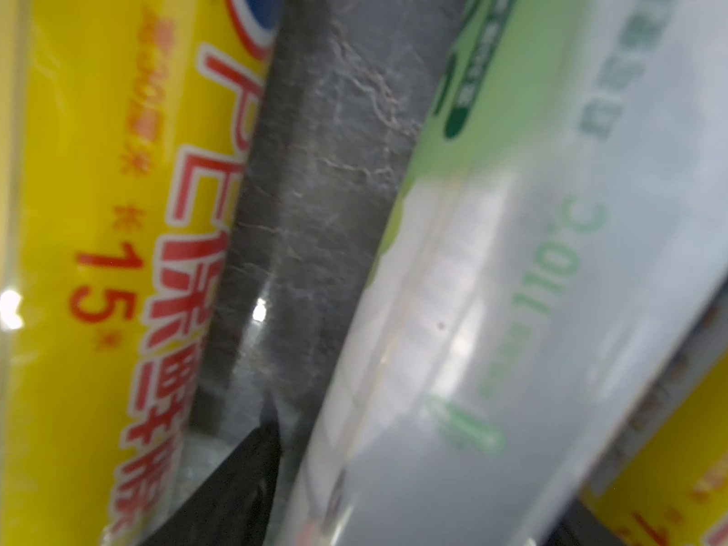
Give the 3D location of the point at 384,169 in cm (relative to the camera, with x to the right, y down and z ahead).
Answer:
(0.5, -2.4, 7.5)

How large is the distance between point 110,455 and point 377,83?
0.302 ft

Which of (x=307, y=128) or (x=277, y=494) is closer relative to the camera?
(x=307, y=128)

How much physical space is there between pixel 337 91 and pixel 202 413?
9.4 cm

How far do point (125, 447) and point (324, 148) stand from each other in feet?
0.240

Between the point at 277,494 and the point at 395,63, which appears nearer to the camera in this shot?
the point at 395,63

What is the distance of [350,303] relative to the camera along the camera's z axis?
8.5 cm

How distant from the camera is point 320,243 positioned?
8.1 centimetres

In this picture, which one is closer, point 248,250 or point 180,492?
point 248,250

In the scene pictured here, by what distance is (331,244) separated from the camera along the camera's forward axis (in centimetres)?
8.1

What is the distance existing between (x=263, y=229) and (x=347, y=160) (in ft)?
0.089

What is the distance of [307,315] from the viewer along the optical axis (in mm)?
87

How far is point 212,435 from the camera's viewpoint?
0.099 meters

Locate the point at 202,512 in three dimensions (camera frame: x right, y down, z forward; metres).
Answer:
(-0.033, 0.046, 0.064)

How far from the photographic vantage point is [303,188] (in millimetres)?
77

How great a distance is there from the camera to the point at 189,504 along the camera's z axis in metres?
0.066

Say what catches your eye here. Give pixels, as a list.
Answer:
- white roll (480, 308)

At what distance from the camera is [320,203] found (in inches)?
3.06
